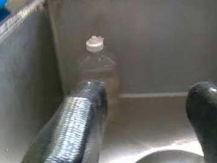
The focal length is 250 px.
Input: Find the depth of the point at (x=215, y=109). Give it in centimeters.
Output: Somewhere near 7 centimeters.
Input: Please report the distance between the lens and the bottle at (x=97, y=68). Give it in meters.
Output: Looks like 0.43 meters.
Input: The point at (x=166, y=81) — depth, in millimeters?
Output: Its depth is about 512 millimeters.
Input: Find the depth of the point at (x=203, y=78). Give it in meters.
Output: Around 0.50 meters.
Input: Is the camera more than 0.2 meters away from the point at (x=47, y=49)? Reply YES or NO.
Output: YES
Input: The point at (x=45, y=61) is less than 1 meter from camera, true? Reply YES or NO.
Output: YES
